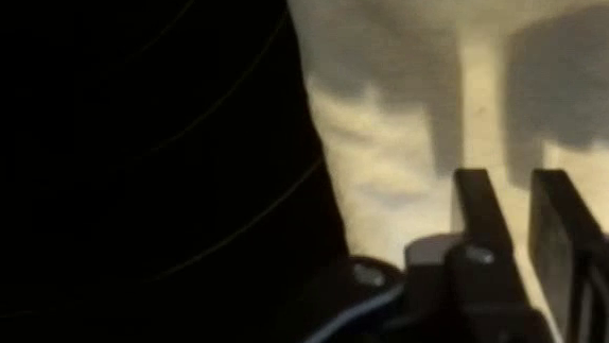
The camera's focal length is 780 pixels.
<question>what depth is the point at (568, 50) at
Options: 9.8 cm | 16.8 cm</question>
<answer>16.8 cm</answer>
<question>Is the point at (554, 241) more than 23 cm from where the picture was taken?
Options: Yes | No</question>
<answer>No</answer>
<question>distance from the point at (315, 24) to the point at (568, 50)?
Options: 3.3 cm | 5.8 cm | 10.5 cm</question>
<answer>5.8 cm</answer>
